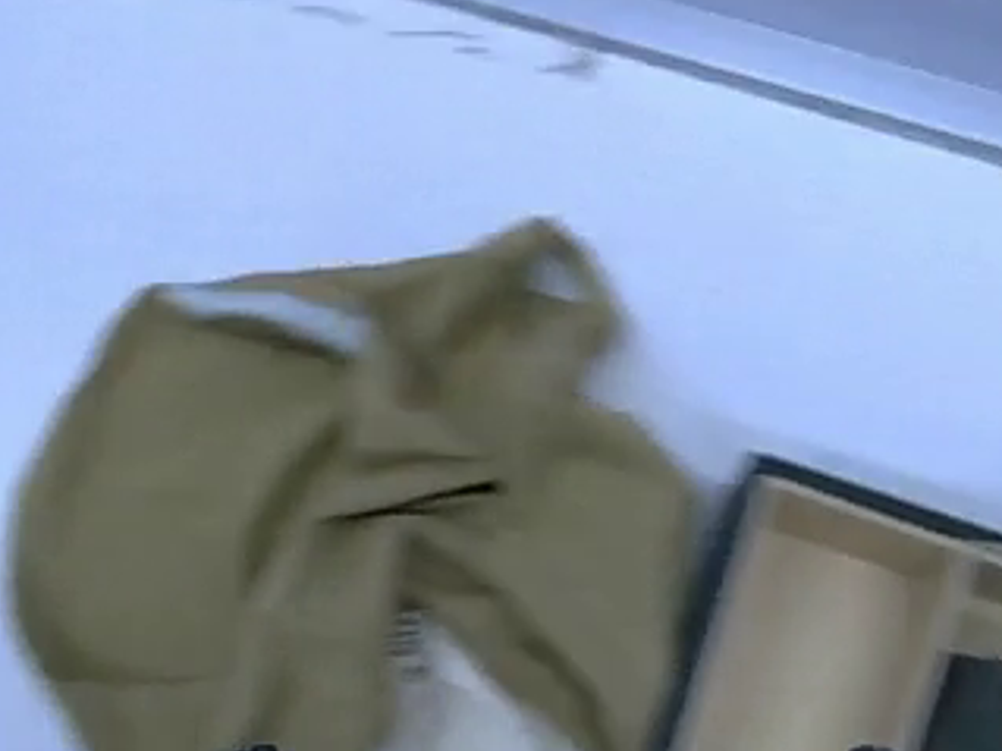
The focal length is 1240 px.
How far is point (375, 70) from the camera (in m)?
0.410
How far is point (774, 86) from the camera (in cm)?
41.8
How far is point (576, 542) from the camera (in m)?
0.343
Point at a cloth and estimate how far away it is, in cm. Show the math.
Position in the image: (290, 460)
Opposite edges: (16, 515), (692, 511)
Size in the image = √((692 - 16)² + (515 - 511)²) = 676 px
Physical size ≈ 20.7 cm
Depth = focal length · physical size / size in the image = 1240 · 20.7 / 676 = 38.0 cm
